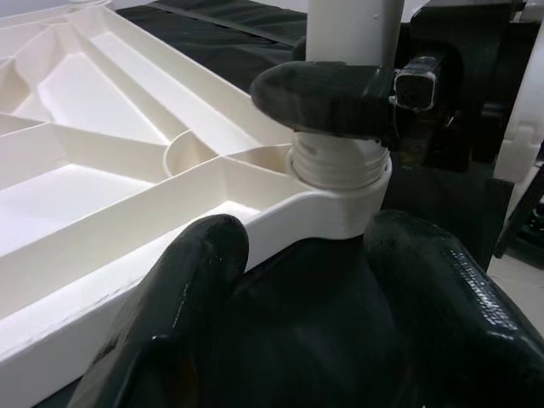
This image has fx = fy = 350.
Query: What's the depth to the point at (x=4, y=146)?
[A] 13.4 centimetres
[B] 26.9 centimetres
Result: [A]
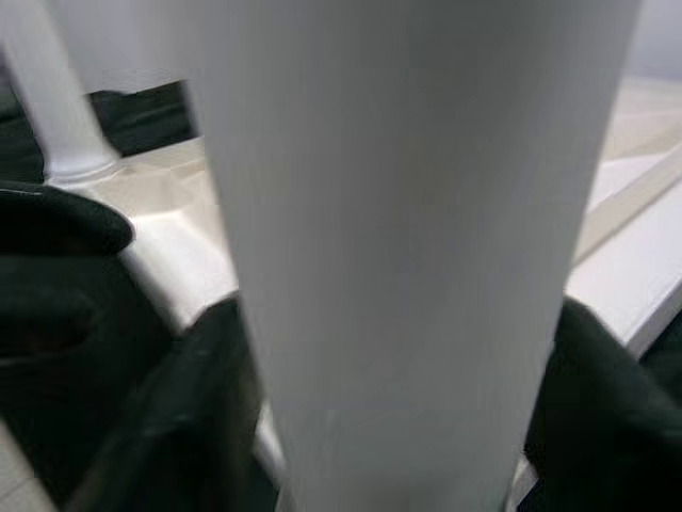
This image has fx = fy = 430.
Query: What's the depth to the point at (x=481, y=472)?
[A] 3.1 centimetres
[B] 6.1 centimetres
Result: [B]
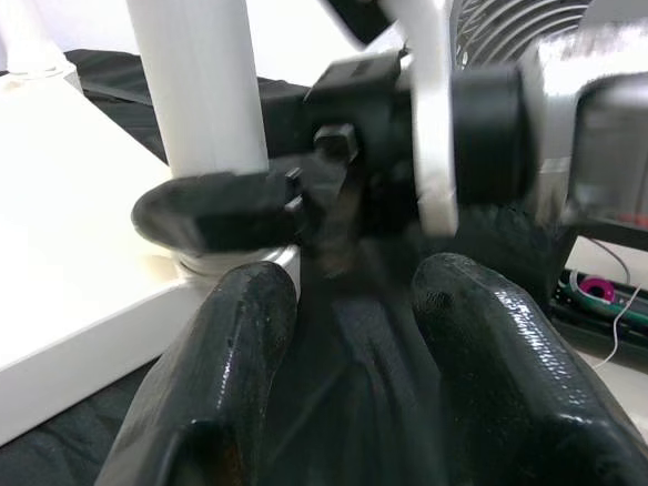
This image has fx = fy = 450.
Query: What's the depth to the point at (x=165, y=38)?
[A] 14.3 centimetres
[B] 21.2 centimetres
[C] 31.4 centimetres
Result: [A]
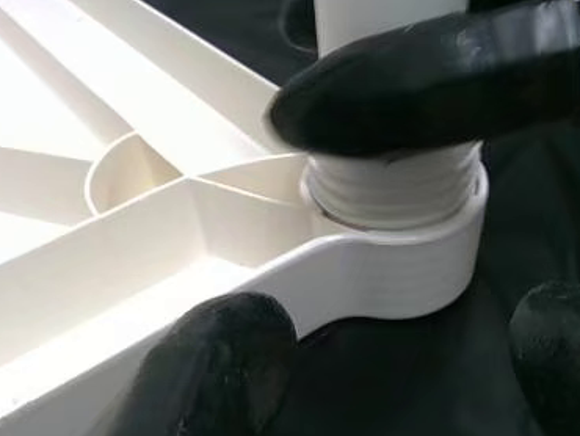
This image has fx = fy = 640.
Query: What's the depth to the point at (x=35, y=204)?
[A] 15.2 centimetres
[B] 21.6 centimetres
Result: [A]
